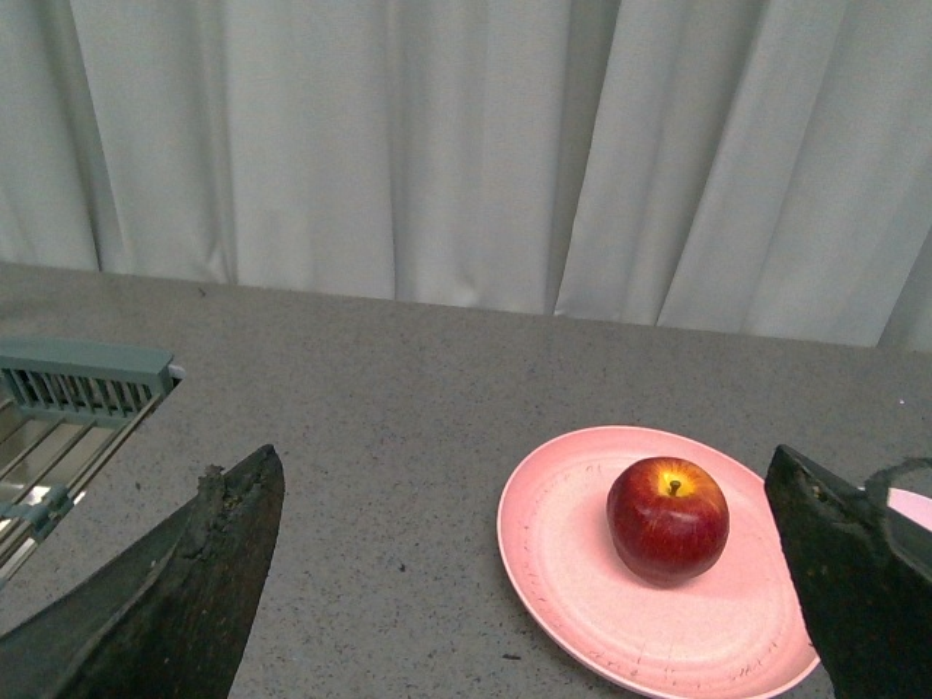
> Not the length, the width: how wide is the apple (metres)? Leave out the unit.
0.077
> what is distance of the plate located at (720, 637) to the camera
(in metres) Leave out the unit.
0.372
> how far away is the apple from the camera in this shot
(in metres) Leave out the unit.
0.368
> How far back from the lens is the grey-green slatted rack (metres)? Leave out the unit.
0.615
